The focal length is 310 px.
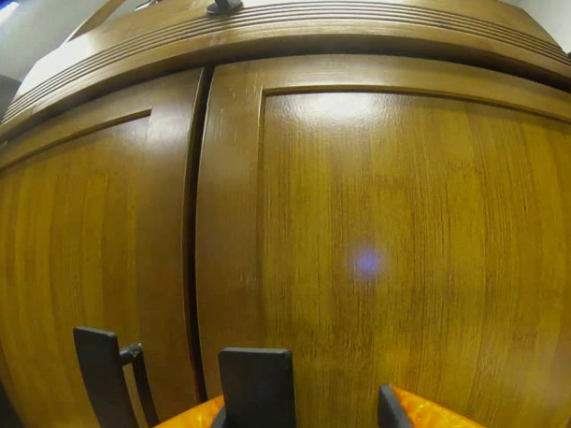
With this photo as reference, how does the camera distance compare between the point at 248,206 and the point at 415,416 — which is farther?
the point at 248,206

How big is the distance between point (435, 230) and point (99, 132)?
0.709 ft

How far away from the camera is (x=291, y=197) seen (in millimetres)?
141

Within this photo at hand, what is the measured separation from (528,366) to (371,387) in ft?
0.308

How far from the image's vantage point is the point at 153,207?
5.90 inches

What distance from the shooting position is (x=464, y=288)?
119 mm

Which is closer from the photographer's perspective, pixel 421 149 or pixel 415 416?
pixel 415 416

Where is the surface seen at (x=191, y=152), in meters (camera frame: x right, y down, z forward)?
(-0.051, -0.039, 0.154)

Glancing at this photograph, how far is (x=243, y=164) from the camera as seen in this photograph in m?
0.147

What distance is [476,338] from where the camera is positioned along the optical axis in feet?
0.368

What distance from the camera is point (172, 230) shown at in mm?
145

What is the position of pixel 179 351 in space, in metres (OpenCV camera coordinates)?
(-0.056, 0.078, 0.132)

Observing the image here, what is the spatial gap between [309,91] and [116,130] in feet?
0.407

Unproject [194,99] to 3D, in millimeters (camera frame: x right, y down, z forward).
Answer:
(-53, -79, 161)

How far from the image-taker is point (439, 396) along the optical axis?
109mm

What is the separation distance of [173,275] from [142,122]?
0.109 metres

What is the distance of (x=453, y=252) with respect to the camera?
0.405 ft

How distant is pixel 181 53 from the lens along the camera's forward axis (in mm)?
162

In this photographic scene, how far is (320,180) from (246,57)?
0.109m

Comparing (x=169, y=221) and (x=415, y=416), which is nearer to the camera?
(x=415, y=416)

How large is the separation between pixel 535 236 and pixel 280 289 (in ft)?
0.454
